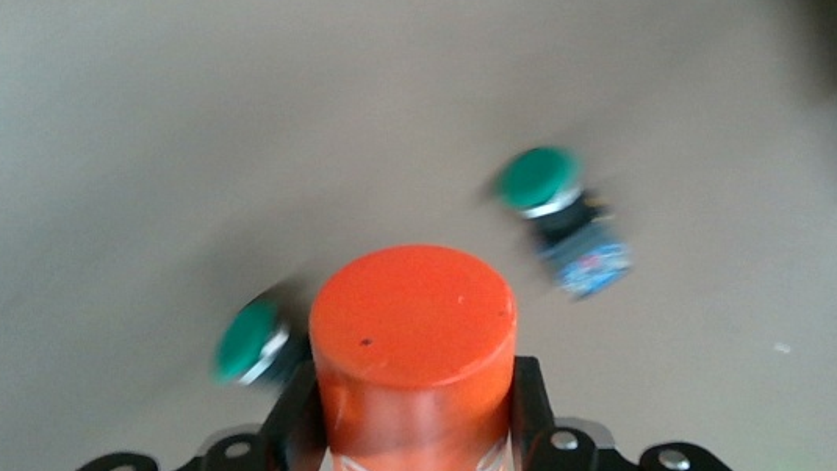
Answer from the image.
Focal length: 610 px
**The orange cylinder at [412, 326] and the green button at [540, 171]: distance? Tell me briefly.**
Around 180mm.

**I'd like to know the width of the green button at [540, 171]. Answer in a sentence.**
I'd put it at 39mm.

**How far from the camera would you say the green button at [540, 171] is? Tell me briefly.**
Somewhere near 293mm.

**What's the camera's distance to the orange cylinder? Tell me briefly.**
Around 123mm.

